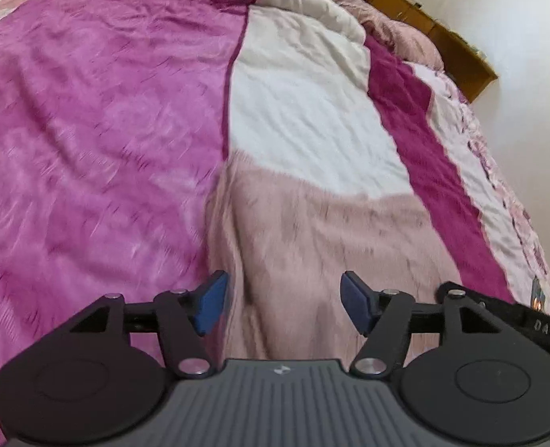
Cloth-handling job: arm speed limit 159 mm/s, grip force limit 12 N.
How much distance separates the camera from the point @ (84, 137) (cm)? Digits only.
21.1
Could you figure out which of point (208, 174) and the point @ (423, 17) is farther away?
point @ (423, 17)
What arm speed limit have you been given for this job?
159 mm/s
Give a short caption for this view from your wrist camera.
Black gripper over a draped beige cloth
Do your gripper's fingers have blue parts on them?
Yes, they do.
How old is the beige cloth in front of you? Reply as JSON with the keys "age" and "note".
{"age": null, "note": "The cloth's age can't be told from the photo."}
Is point (67, 307) less than 7 cm out from the lens? Yes or no?
no
